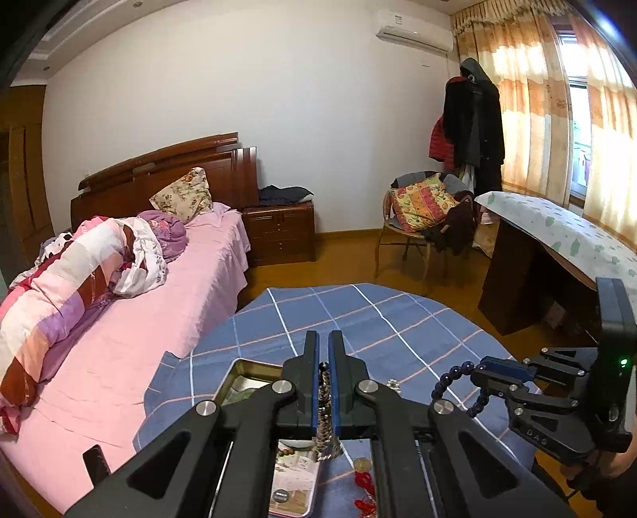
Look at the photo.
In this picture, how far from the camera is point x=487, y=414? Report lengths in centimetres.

25.2

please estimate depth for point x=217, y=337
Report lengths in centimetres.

41.5

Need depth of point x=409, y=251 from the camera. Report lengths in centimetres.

205.0

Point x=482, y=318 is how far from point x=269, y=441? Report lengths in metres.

1.599

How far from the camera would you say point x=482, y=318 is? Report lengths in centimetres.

126.8

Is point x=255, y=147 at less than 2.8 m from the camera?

Yes.

